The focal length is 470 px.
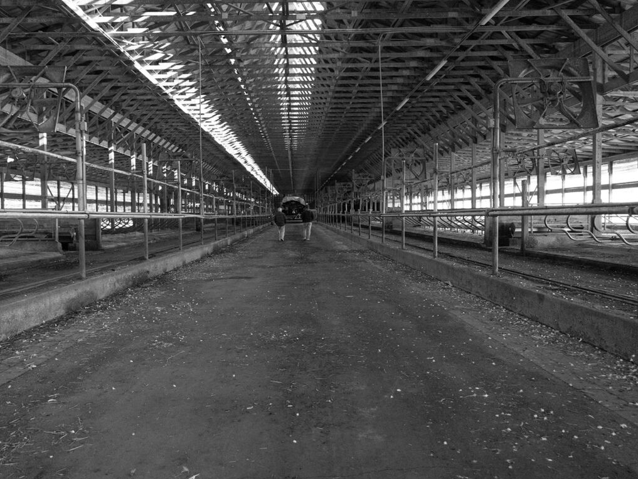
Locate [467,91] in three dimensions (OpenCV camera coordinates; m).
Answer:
(6.50, -6.51, 20.90)

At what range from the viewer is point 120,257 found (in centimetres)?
1022

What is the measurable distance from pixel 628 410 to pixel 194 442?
2271mm

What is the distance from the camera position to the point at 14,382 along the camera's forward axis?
114 inches

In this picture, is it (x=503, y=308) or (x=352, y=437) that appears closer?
(x=352, y=437)

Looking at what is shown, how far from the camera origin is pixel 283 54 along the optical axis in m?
16.6

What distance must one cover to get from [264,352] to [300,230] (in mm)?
30587

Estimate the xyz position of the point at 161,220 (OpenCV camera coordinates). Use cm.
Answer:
(-982, -117, 2850)

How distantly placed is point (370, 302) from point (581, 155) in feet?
128

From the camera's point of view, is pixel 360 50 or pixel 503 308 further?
pixel 360 50

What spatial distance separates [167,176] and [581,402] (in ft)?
80.9

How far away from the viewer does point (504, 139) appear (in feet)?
90.2

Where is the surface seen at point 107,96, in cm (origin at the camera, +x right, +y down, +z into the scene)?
(-958, -648, 2052)

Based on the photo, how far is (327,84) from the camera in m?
20.0

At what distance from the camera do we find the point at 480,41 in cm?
1429

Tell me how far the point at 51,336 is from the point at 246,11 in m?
11.8

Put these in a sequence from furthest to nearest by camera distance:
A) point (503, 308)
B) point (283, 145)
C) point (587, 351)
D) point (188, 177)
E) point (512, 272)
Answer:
point (283, 145)
point (188, 177)
point (512, 272)
point (503, 308)
point (587, 351)

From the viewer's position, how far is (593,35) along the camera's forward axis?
13.8m

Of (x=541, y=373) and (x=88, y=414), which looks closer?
(x=88, y=414)

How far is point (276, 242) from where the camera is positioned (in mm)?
19661

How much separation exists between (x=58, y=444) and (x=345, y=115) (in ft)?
80.1

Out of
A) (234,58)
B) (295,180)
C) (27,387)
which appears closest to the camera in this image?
(27,387)

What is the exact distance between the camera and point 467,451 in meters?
2.14
